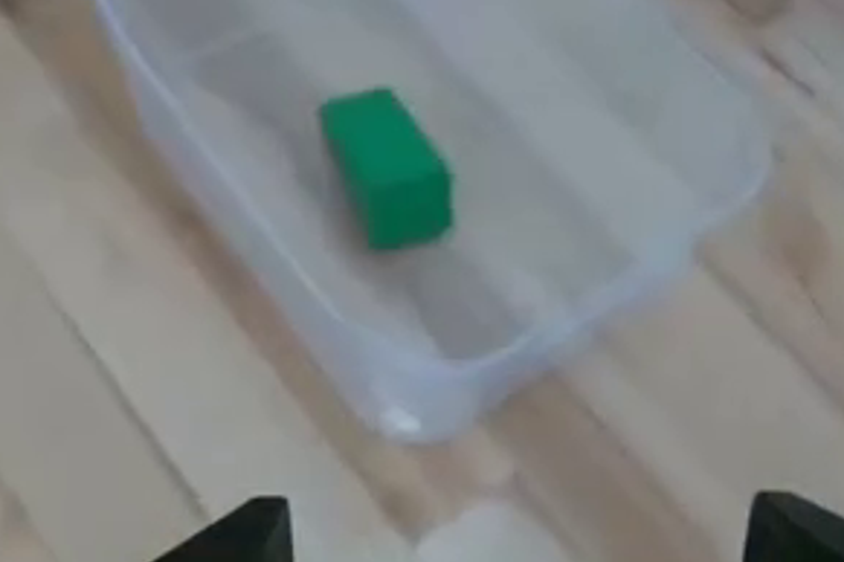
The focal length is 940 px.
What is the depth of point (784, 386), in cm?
34.1
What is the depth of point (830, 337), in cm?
35.7
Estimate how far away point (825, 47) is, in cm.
42.6
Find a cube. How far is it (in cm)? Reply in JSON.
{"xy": [398, 181], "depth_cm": 31.7}
